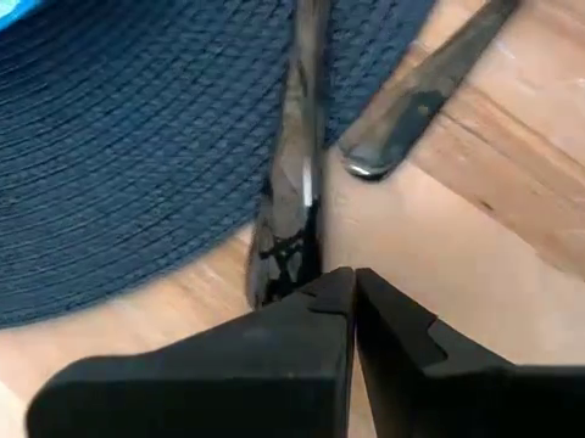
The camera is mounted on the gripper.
Pixel 196,211 is at a depth of 11.7 cm.
Between pixel 327,269 and pixel 438,340, the object deeper in the scene is pixel 327,269.
The z-distance from the camera to pixel 345,170 is 11.0 cm.
From where the picture was taken, pixel 288,279 is about 10.9 cm away.
The distance from the camera to pixel 23,333 is 13.3 cm.
Pixel 474,259 is at a depth of 10.1 cm.
